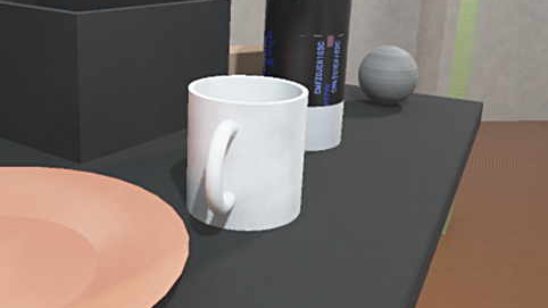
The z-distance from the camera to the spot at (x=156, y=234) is 371 millimetres.
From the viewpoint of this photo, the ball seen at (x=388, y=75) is 703 millimetres away.
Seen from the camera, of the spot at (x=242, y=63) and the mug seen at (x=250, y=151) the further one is the spot at (x=242, y=63).
